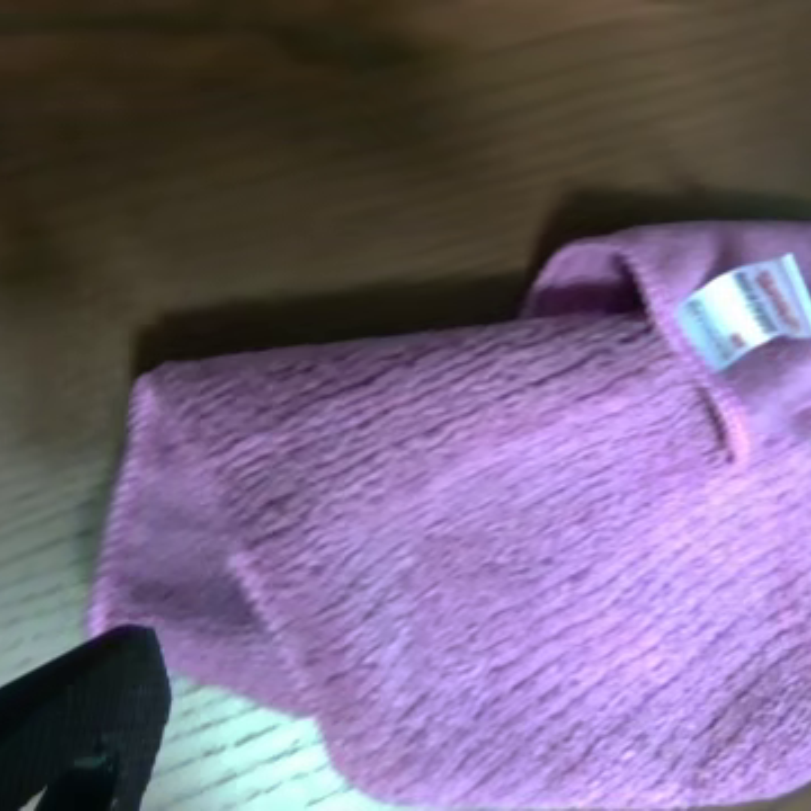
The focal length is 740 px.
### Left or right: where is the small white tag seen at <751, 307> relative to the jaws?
right

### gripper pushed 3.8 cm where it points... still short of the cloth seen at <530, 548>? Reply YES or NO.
YES

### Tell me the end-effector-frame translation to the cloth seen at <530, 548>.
right by 10 mm, down by 38 mm, forward by 75 mm

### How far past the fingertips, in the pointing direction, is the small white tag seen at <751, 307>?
99 mm

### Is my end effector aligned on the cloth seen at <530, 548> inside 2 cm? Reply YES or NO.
NO

